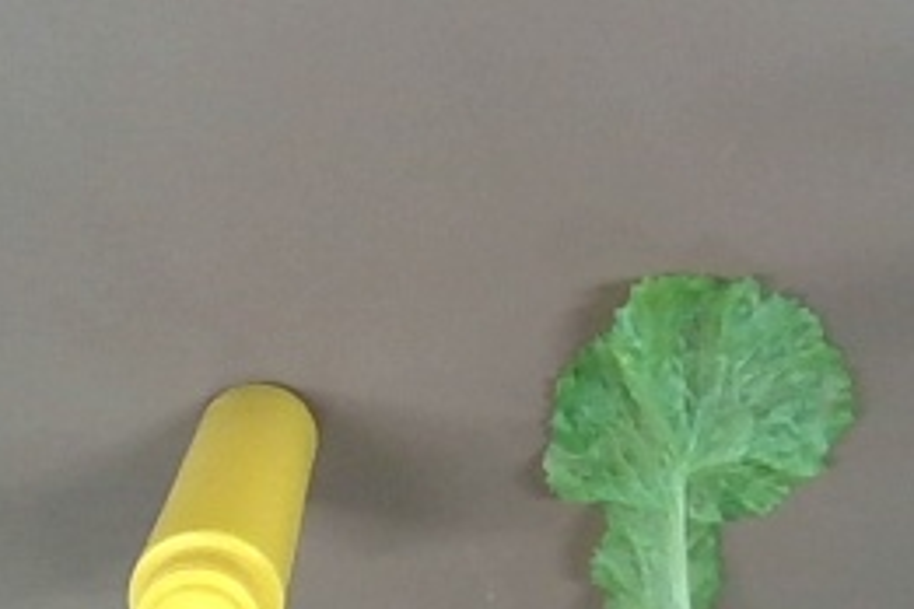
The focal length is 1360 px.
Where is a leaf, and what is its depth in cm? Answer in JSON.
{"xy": [709, 404], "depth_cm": 52.9}
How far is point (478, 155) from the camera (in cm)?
52.0
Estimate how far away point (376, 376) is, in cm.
54.1
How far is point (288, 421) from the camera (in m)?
0.513
